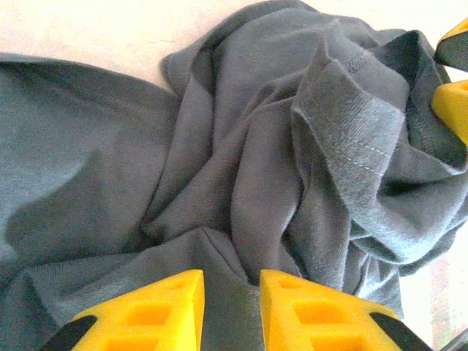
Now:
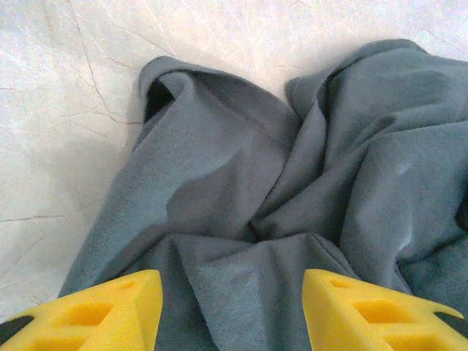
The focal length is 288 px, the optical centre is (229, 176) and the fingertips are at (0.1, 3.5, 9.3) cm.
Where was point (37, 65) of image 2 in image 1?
out of view
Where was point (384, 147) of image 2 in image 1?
[263, 120]
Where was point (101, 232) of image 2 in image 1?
out of view
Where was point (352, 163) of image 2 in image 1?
[235, 142]
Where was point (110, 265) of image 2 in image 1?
out of view
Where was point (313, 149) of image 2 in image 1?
[197, 133]
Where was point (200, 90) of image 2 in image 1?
[34, 84]
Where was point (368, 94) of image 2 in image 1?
[252, 62]
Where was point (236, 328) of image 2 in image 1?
out of view
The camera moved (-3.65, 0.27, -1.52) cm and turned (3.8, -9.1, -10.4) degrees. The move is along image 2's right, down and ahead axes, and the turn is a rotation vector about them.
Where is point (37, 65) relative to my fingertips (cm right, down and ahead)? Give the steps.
Same point in image 1: out of view, so can't triangulate
Depth by eye ≈ 12.0 cm
Right of the camera = (x - centre x) · depth / focal length = (37 - 229) · 12.0 / 288 = -8.0 cm
Down from the camera = (y - centre y) · depth / focal length = (65 - 176) · 12.0 / 288 = -4.6 cm
From the fingertips = (right, down, depth) - fingertips = (-8.0, -4.6, 12.0) - (0.1, 3.5, 9.3) = (-8.1, -8.1, 2.7) cm
Would closing now pinch that exact spot? no
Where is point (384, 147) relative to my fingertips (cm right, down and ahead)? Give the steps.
Same point in image 1: (263, 120)
Lens distortion: small
With the camera's turn undone = (263, 120) rotated by (-3.8, 9.1, 10.4) degrees = (318, 149)
Parallax in x = 318 - 384 = -66 px
Pixels from centre = 318 - 229 = 89 px
Depth = (focal length · move right - pixels from centre · move ahead) / parallax = (288 · (-3.65) - 89 · (-1.52)) / (-66) = (-1051.2 - (-135.28)) / (-66) = -915.92 / (-66) = 13.9 cm
Right of the camera = (x - centre x) · depth / focal length = (384 - 229) · 13.9 / 288 = 7.5 cm
Down from the camera = (y - centre y) · depth / focal length = (147 - 176) · 13.9 / 288 = -1.4 cm
From the fingertips = (right, down, depth) - fingertips = (7.5, -1.4, 13.9) - (0.1, 3.5, 9.3) = (7.4, -4.9, 4.6) cm
Would closing now pinch that exact spot? no
